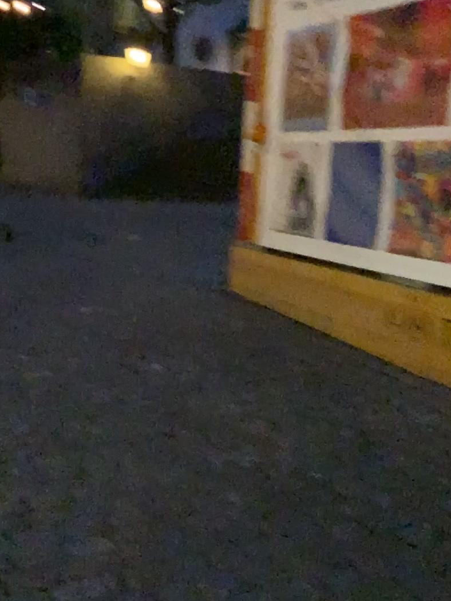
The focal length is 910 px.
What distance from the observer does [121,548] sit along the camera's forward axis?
277cm

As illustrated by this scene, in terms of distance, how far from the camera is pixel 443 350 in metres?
4.42

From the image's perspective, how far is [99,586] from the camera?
2.54 metres

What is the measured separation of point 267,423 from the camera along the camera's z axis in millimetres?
3885

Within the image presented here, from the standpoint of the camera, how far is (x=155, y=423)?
3882 mm

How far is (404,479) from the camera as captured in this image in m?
3.28

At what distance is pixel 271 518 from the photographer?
298cm

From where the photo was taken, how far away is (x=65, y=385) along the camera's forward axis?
14.4ft
